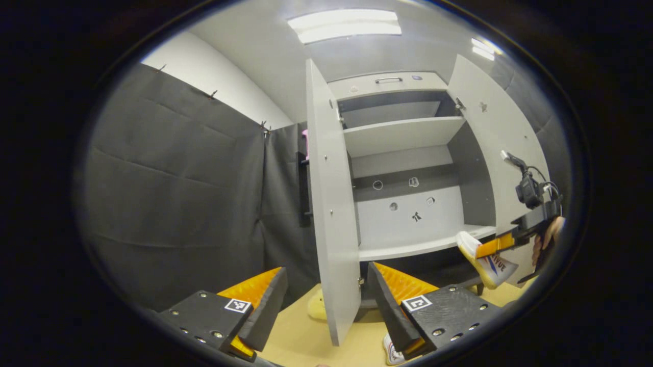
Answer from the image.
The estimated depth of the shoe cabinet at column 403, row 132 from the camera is 21.6 inches.
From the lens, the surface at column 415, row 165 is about 25.6 inches away.
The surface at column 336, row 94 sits 22.8 inches from the camera.
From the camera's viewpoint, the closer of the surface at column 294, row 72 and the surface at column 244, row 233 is the surface at column 244, row 233.
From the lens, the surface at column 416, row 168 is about 25.5 inches away.
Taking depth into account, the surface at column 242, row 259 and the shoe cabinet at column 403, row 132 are 41.7 inches apart.
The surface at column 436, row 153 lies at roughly 24.7 inches from the camera.
